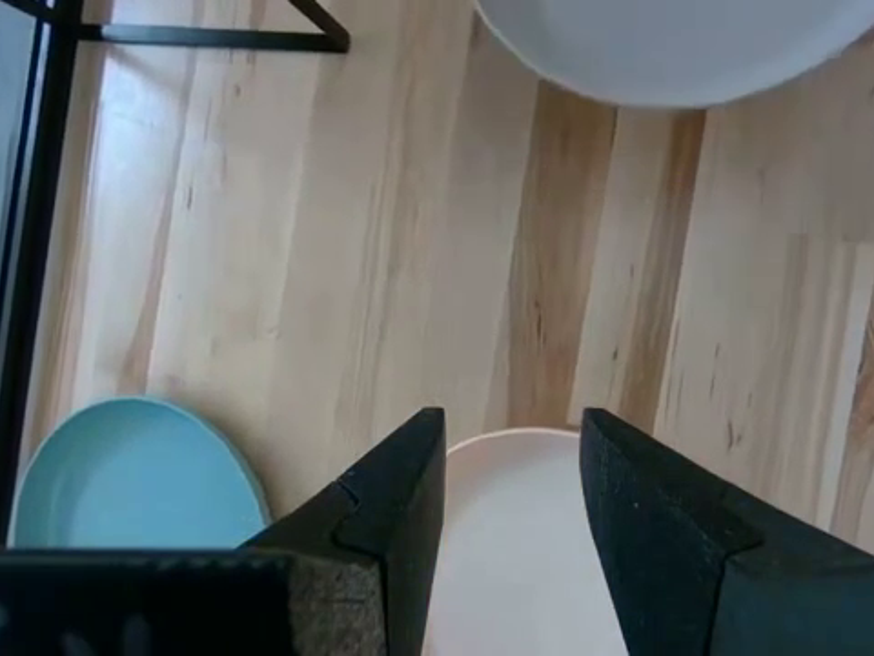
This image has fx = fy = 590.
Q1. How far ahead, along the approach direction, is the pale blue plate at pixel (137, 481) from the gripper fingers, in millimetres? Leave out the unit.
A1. 227

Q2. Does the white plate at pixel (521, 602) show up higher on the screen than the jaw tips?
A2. no

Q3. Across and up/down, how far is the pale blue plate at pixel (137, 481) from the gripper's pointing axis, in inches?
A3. left 8.8, down 6.5

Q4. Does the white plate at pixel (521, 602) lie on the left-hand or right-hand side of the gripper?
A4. right

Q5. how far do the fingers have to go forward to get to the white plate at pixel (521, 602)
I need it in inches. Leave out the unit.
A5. 6.1

